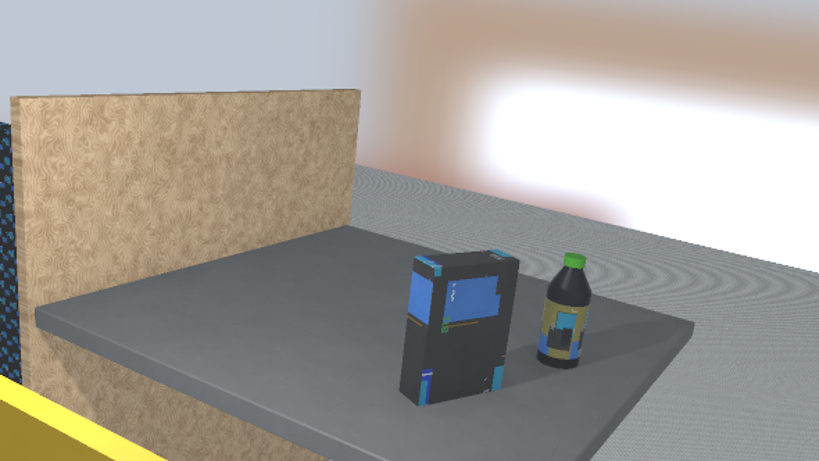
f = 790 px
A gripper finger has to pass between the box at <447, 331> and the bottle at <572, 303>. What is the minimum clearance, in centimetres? 11 cm
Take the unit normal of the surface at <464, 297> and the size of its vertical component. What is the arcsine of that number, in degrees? 0°
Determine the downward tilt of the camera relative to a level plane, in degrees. 15°
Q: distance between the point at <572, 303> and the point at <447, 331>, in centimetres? 22 cm
